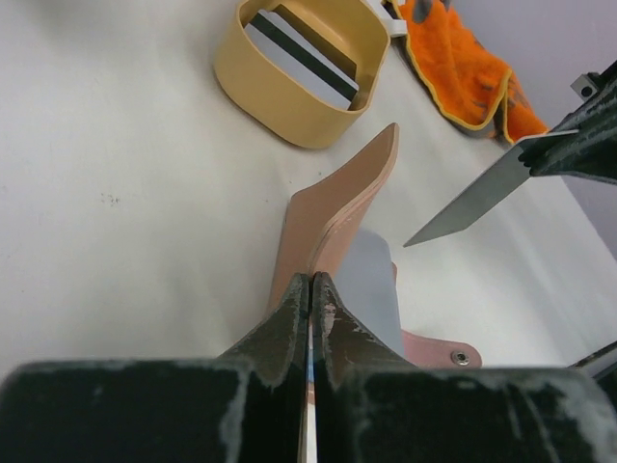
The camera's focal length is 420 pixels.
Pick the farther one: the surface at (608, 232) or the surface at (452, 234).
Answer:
surface at (608, 232)
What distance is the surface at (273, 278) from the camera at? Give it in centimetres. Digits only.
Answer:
21.1
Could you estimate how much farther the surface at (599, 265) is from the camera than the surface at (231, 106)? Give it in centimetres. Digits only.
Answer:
22.5
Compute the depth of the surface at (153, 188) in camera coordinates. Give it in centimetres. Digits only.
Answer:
20.2
